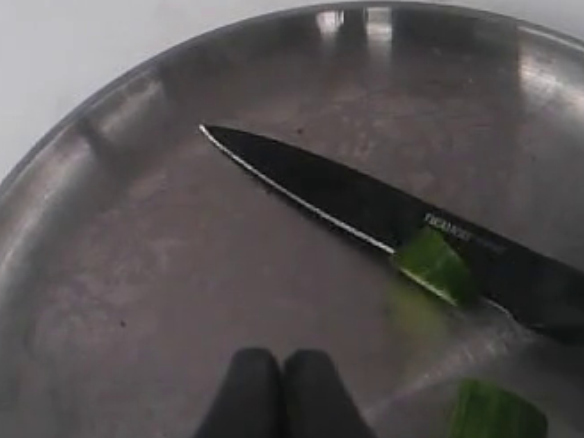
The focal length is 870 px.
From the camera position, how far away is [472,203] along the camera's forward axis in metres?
0.279

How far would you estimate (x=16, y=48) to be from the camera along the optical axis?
1.052ft

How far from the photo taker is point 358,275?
27.0cm

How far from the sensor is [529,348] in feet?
0.844

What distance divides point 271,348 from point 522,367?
7.2 cm

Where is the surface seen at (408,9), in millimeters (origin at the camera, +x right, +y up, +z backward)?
(40, 72, -299)

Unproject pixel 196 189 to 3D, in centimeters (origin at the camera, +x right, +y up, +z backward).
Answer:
(-3.1, 1.0, -28.6)

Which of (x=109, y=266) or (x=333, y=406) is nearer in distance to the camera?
(x=333, y=406)

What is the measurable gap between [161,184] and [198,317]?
49mm

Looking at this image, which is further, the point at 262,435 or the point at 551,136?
the point at 551,136

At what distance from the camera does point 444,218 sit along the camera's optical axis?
0.890 ft

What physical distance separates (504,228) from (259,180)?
0.079 m

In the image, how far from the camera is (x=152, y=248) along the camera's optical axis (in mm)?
276

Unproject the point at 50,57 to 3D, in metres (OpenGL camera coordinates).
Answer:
(-0.089, 0.059, -0.318)

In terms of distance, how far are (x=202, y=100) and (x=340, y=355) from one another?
0.100 metres

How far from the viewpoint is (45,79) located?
31.3 cm

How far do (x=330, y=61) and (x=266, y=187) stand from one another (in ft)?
0.169

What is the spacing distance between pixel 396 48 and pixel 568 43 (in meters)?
0.056

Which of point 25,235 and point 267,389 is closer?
point 267,389

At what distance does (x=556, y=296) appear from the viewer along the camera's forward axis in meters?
0.256

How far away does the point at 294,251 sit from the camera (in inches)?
10.81
